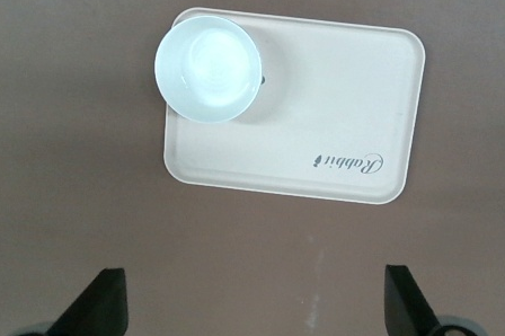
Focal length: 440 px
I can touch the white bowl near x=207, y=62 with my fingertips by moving 8 centimetres left, 9 centimetres up and 37 centimetres forward.
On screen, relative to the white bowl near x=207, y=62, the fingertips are lower.
